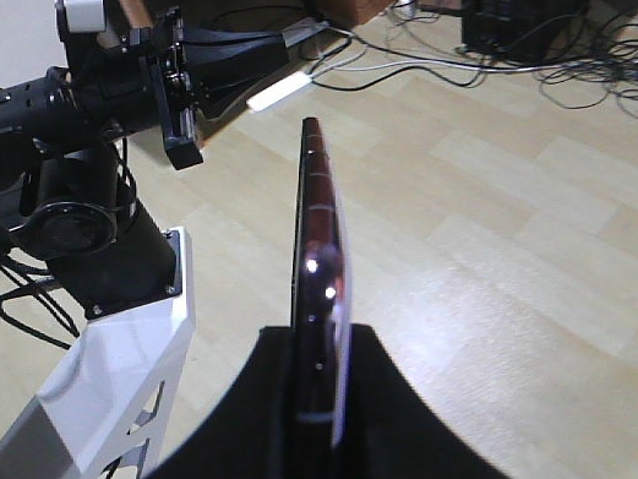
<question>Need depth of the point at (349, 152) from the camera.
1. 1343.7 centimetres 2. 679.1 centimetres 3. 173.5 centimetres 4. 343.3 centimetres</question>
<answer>3. 173.5 centimetres</answer>
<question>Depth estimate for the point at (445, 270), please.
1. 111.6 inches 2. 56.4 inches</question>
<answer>2. 56.4 inches</answer>
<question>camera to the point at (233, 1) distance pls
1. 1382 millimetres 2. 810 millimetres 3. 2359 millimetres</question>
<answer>3. 2359 millimetres</answer>
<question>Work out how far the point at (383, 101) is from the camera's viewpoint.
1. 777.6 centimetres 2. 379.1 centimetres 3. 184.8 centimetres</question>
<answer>3. 184.8 centimetres</answer>
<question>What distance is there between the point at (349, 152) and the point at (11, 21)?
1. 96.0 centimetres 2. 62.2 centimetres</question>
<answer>1. 96.0 centimetres</answer>
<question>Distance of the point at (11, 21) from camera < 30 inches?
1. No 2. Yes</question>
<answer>1. No</answer>
